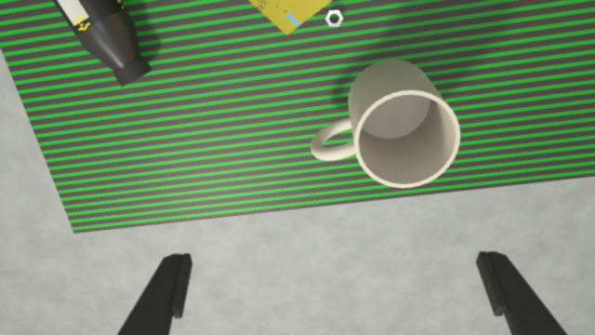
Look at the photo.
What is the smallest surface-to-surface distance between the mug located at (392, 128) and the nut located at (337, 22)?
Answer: 4.4cm
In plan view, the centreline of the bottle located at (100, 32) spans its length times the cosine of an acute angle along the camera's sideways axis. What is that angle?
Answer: 63°
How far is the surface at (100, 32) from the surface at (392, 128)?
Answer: 25.9cm
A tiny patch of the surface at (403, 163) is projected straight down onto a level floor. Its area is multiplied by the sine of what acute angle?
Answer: 0°
